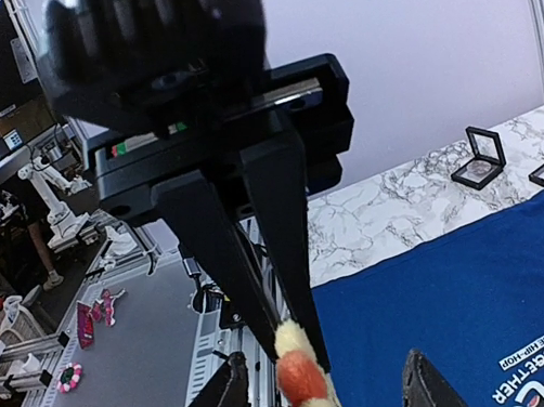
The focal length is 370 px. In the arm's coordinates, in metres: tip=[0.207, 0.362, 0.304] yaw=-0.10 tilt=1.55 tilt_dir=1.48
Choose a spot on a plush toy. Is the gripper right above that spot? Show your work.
Plush toy: pixel (305, 384)
Where the gripper would land: (323, 368)
Gap right in the picture ≈ -0.003 m
Gap up in the picture ≈ -0.006 m
Picture right, in the arm's axes = (cos(yaw), sin(yaw)) = (cos(-0.10), sin(-0.10)) = (0.995, -0.100)
Picture up, in the arm's axes = (-sin(yaw), cos(yaw)) = (0.100, 0.995)
Move = gap right × picture right + gap up × picture up = -0.003 × (0.995, -0.100) + (-0.006) × (0.100, 0.995) = (-0.004, -0.006) m
New position = tip + move = (0.207, 0.362) + (-0.004, -0.006) = (0.203, 0.356) m
Distance to move = √((-0.004)² + (-0.006)²) = 0.007 m
Lined up (within 0.02 m)? 0.007 < 0.02, so yes
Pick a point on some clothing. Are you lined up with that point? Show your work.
Clothing: pixel (533, 306)
Where the gripper would land: (323, 368)
Gap right in the picture ≈ 0.154 m
Gap up in the picture ≈ 0.191 m
Picture right, in the arm's axes = (cos(yaw), sin(yaw)) = (cos(-0.10), sin(-0.10)) = (0.995, -0.100)
Picture up, in the arm's axes = (-sin(yaw), cos(yaw)) = (0.100, 0.995)
Move = gap right × picture right + gap up × picture up = 0.154 × (0.995, -0.100) + 0.191 × (0.100, 0.995) = (0.172, 0.175) m
New position = tip + move = (0.207, 0.362) + (0.172, 0.175) = (0.379, 0.537) m
Distance to move = √(0.172² + 0.175²) = 0.245 m
Lined up (within 0.02 m)? 0.245 ≥ 0.02, so no
